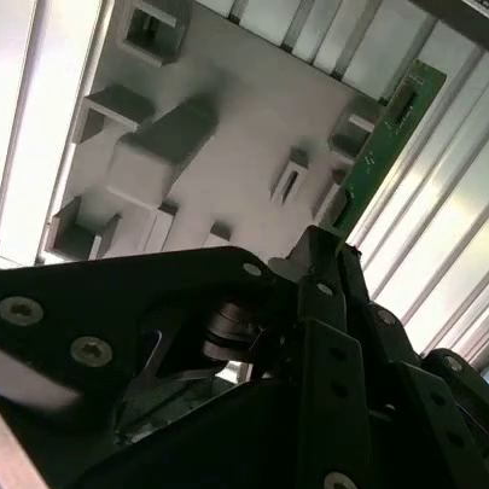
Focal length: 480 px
### If the grey moulded fixture at x=153, y=24 is going to bump into the green strip at x=415, y=93 by moving sideways, it has to move which way in the picture, right or left?
Right.

### Which vertical line of a 3x3 composition grid lies farther from the grey moulded fixture at x=153, y=24: left or right?
Right.

### A robot ignoring depth compares the image sizes of the green strip at x=415, y=93 and the grey moulded fixture at x=153, y=24. Would it underestimate or overestimate the true size of the grey moulded fixture at x=153, y=24 relative to the green strip at x=415, y=93?
Underestimate.

### For a time-of-flight sensor at the lens, would the green strip at x=415, y=93 or the grey moulded fixture at x=153, y=24 return its echo later? Answer the green strip at x=415, y=93 or the grey moulded fixture at x=153, y=24.
The grey moulded fixture.

